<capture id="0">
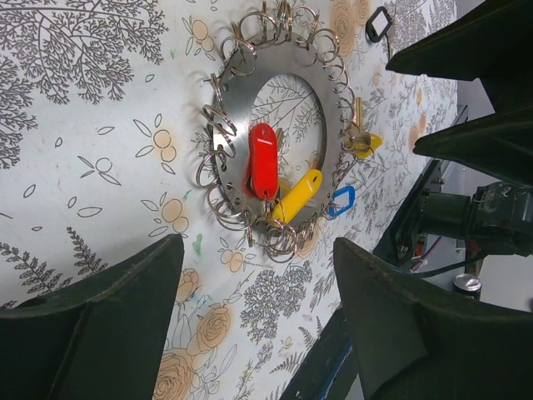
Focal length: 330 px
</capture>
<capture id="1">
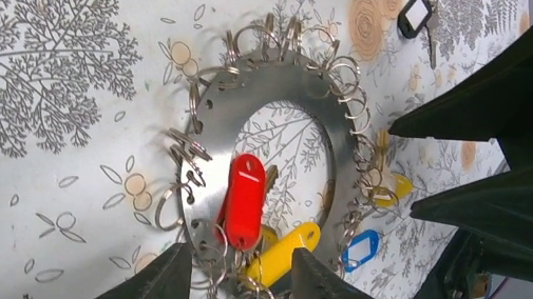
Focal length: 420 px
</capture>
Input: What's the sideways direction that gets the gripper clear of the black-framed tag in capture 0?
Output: left
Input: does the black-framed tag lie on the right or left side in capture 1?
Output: right
